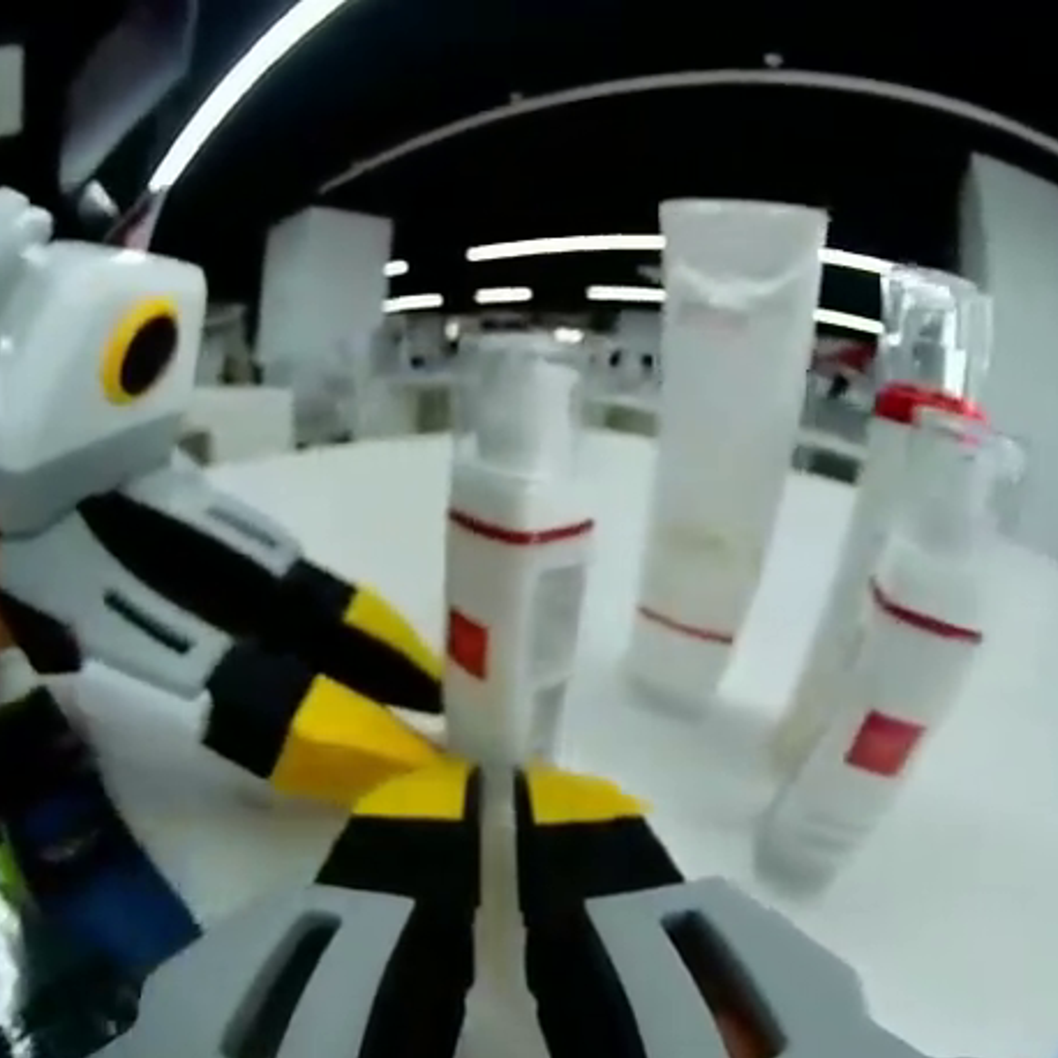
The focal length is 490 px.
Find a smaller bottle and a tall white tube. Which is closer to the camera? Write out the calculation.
Smaller bottle: pixel (518, 553), depth ~ 9.6 cm
Tall white tube: pixel (738, 255), depth ~ 12.6 cm
Depths: 9.6 < 12.6
Answer: smaller bottle
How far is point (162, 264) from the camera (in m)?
0.084
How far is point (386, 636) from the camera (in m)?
0.144
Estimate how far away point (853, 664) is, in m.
0.086
